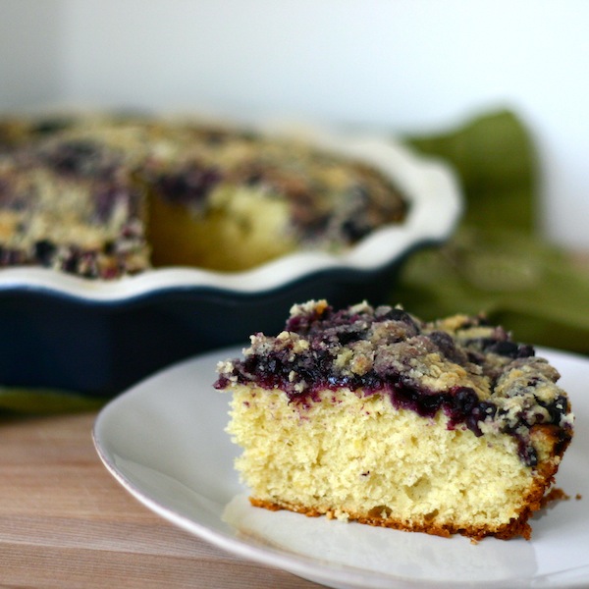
**Question:** What distance separates the slice of cake located at (398, 421) from the camera? Round it. Answer in a sentence.
**Answer:** That's 34 centimetres.

